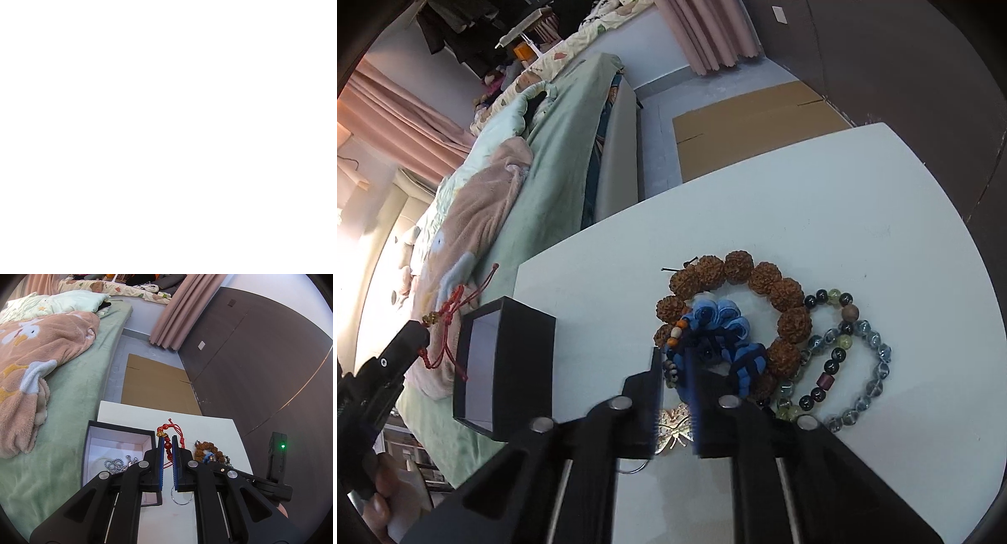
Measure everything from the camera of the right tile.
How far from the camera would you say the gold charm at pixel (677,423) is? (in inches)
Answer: ~5.6 in
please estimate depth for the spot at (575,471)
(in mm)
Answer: ~49 mm
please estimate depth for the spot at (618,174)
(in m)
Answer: ~0.685 m
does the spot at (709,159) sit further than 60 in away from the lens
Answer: no
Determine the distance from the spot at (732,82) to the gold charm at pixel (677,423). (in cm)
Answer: ~148.4 cm
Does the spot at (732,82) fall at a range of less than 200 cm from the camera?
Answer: yes
